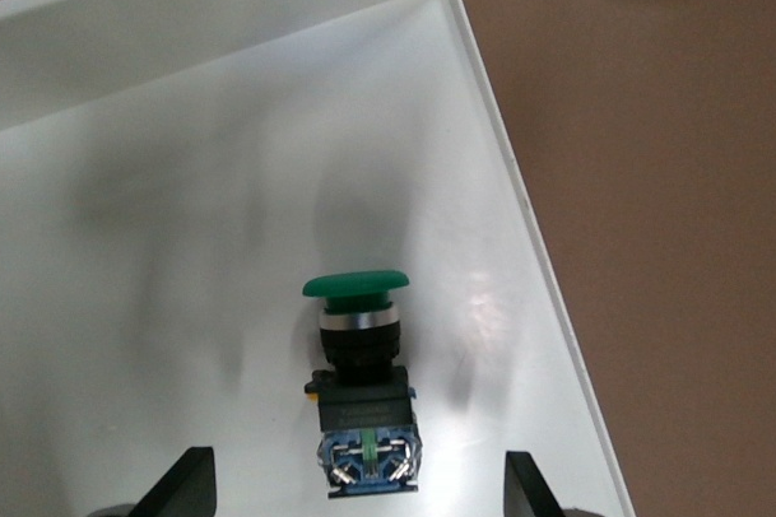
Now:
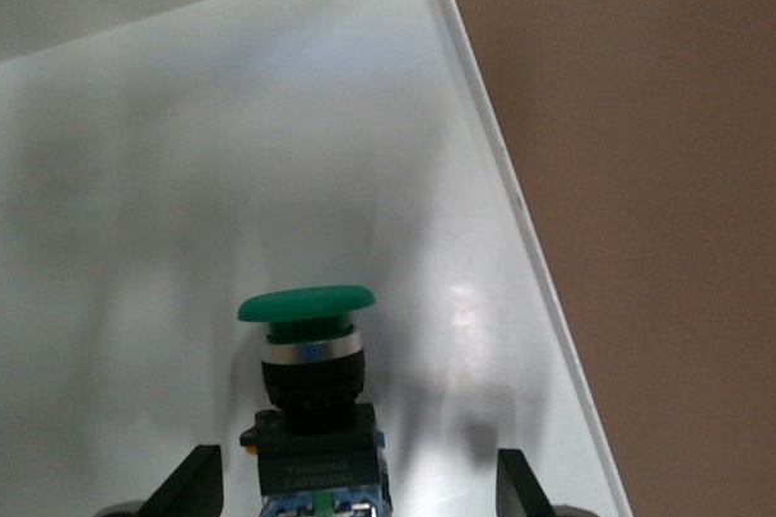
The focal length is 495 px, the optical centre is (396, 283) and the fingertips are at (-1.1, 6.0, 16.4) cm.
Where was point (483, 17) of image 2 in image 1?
[498, 39]
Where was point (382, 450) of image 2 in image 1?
[414, 400]
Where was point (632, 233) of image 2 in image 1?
[630, 229]
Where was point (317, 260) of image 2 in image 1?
[359, 249]
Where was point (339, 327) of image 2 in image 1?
[381, 303]
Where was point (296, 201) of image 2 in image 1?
[342, 202]
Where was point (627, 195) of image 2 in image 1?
[626, 195]
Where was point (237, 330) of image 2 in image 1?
[301, 302]
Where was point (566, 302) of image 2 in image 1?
[569, 289]
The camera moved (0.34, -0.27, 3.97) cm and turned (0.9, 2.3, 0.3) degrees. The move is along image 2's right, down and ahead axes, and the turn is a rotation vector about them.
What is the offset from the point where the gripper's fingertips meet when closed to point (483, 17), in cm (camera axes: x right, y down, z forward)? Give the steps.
In image 1: (498, 39)
Lens distortion: small
Without the rotation = (498, 39) rotated by (-0.9, -2.3, -0.3) degrees = (476, 50)
Parallax in y = 50 - 17 = 33 px
Pixels from centre = 50 - 283 = -233 px
Depth = (focal length * move down - pixels from centre * move ahead) / parallax = (495 * (-0.27) - (-233) * 3.97) / 33 = (-133.65 - (-925.01)) / 33 = 791.36 / 33 = 24.0 cm
Right of the camera ~ 4.2 cm
Down from the camera ~ -13.1 cm
From the fingertips = (right, down, depth) - fingertips = (4.2, -13.1, 24.0) - (-1.1, 6.0, 16.4) = (5.3, -19.1, 7.6) cm
Between the fingers? no
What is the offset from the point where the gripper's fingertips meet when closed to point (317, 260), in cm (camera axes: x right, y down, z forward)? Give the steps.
In image 1: (359, 249)
Lens distortion: small
Without the rotation = (359, 249) rotated by (-0.9, -2.3, -0.3) degrees = (339, 257)
Parallax in x = 339 - 317 = 22 px
Pixels from centre = 339 - 396 = -57 px
Depth = (focal length * move right - pixels from centre * move ahead) / parallax = (495 * 0.34 - (-57) * 3.97) / 22 = (168.3 - (-226.29)) / 22 = 394.59 / 22 = 17.9 cm
Right of the camera = (x - centre x) * depth / focal length = (317 - 396) * 17.9 / 495 = -2.9 cm
Down from the camera = (y - centre y) * depth / focal length = (260 - 283) * 17.9 / 495 = -0.8 cm
From the fingertips = (right, down, depth) - fingertips = (-2.9, -0.8, 17.9) - (-1.1, 6.0, 16.4) = (-1.8, -6.8, 1.5) cm
Between the fingers? no
